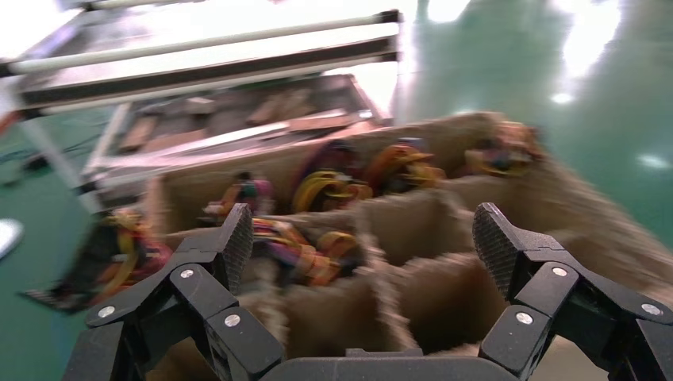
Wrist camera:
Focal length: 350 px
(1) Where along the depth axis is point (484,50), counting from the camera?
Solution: 3.072 m
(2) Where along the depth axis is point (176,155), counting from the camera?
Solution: 1.276 m
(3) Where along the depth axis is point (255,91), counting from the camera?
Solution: 1.723 m
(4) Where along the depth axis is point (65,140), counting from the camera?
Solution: 2.206 m
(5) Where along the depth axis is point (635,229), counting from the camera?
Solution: 0.268 m
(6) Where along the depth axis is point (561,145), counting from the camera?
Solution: 2.041 m
